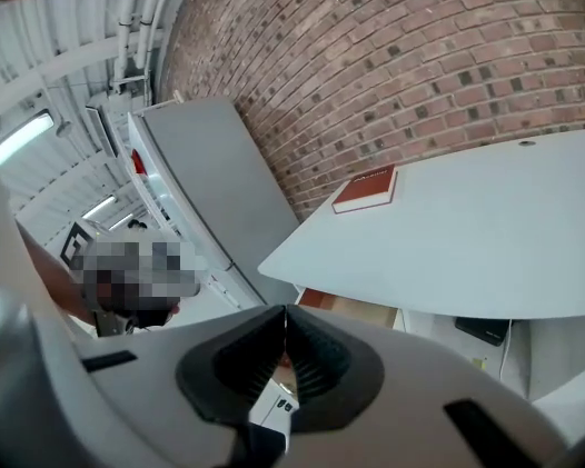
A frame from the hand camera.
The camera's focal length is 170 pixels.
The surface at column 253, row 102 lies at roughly 31.3 inches from the camera.
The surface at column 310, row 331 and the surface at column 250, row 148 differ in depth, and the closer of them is the surface at column 310, row 331.
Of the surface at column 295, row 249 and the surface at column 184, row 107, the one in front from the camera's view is the surface at column 295, row 249.
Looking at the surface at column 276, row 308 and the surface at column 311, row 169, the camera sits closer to the surface at column 276, row 308.
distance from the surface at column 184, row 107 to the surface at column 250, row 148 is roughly 16.6 inches
